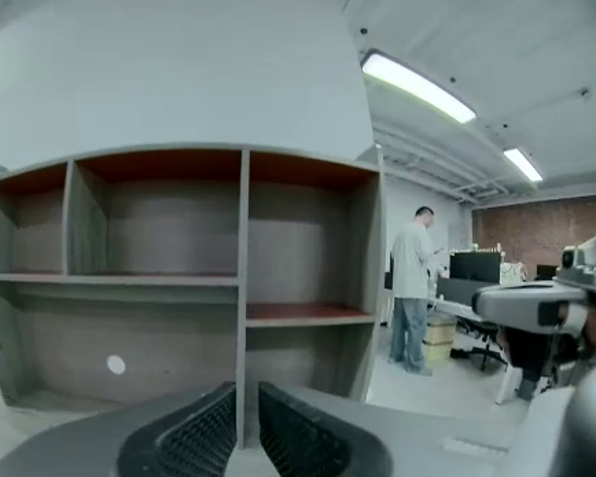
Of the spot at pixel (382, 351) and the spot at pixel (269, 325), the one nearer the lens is the spot at pixel (269, 325).
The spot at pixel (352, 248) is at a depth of 18.4 in.
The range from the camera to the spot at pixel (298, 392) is 3.3 in.
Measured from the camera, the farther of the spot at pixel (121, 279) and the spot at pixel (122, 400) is the spot at pixel (122, 400).
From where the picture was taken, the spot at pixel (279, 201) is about 18.0 in away.
